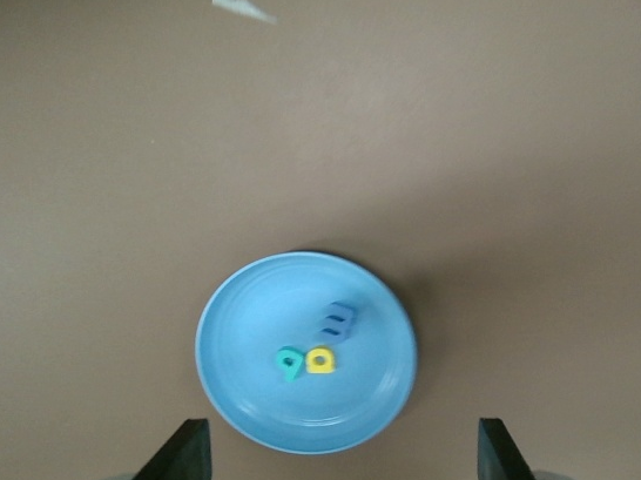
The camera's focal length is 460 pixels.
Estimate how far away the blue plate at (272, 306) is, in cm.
41.2
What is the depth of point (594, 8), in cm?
36.9
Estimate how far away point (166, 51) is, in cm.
37.7
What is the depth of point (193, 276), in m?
0.419
